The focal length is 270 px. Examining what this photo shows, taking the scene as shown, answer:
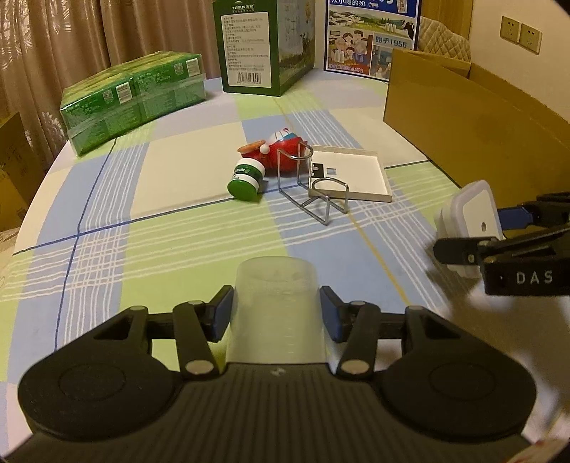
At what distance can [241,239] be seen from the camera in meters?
0.23

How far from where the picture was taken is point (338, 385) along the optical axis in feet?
0.18

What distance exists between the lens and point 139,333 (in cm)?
7.3

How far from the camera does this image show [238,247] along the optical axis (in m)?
0.22

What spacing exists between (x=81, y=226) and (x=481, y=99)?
0.46m

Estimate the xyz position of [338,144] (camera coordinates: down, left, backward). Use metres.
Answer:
(-0.110, -0.079, -0.335)

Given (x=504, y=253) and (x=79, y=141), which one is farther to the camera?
(x=79, y=141)

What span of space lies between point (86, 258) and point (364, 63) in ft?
2.20

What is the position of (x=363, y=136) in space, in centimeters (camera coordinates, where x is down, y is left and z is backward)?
(-12.9, -12.1, -35.2)

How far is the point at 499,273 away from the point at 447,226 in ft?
0.21

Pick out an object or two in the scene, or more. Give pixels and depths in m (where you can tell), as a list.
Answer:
- night light [470,210]: 0.153 m
- translucent plastic cup [276,285]: 0.137 m
- green-capped bottle [245,177]: 0.249 m
- shallow white tray [352,171]: 0.293 m
- red toy [285,149]: 0.263 m
- wire holder [315,186]

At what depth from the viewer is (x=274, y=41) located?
37.6 cm

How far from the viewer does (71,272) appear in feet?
0.67

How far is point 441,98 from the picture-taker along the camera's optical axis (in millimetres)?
253

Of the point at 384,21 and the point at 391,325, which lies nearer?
the point at 391,325

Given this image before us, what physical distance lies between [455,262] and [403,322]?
97 millimetres

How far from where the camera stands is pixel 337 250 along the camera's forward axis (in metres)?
0.22

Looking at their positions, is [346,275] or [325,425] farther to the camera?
[346,275]
